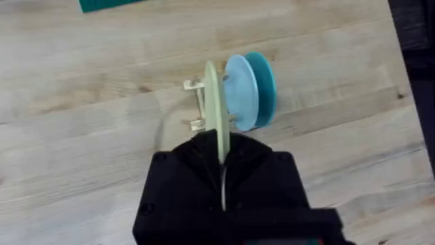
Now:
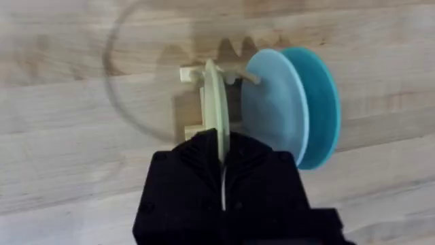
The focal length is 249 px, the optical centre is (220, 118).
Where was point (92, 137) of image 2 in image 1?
[130, 134]
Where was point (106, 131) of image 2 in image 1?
[139, 129]
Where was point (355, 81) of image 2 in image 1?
[303, 81]
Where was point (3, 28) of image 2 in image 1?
[82, 71]
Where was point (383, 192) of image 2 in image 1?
[356, 165]
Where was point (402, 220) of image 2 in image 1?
[384, 191]
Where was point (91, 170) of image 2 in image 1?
[129, 158]
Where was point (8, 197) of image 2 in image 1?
[74, 182]
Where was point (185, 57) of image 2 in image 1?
[186, 77]
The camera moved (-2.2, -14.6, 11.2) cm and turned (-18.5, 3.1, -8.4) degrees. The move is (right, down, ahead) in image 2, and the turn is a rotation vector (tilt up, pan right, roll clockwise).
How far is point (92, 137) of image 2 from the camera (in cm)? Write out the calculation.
Match in image 1: (130, 134)
Lens distortion: small
With the camera's turn undone = (130, 134) rotated by (18.5, -3.1, 8.4) degrees = (115, 36)
Parallax in y = 36 - 137 = -101 px
Pixels from centre = 36 - 118 = -82 px
Depth = (focal length * move down - pixels from centre * move ahead) / parallax = (249 * (-14.6) - (-82) * 11.2) / (-101) = (-3635.4 - (-918.4)) / (-101) = -2717 / (-101) = 26.9 cm
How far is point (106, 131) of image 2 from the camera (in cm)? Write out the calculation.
Match in image 1: (139, 129)
Lens distortion: small
With the camera's turn undone = (139, 129) rotated by (18.5, -3.1, 8.4) degrees = (125, 32)
Parallax in y = 32 - 131 = -99 px
Pixels from centre = 32 - 118 = -86 px
Depth = (focal length * move down - pixels from centre * move ahead) / parallax = (249 * (-14.6) - (-86) * 11.2) / (-99) = (-3635.4 - (-963.2)) / (-99) = -2672.2 / (-99) = 27.0 cm
